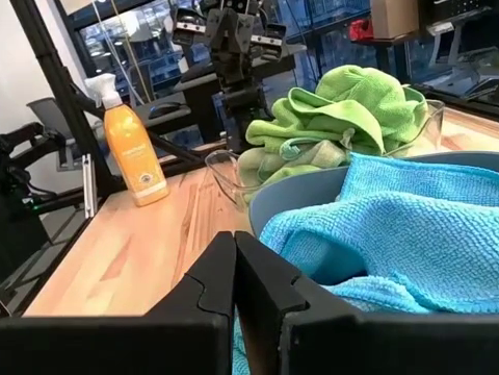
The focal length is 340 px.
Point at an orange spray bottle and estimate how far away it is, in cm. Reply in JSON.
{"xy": [128, 139], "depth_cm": 62.7}
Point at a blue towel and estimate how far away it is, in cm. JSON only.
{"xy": [417, 248], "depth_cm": 15.4}
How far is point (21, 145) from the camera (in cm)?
97.2
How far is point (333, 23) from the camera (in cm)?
332.7
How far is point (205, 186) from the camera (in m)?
0.66
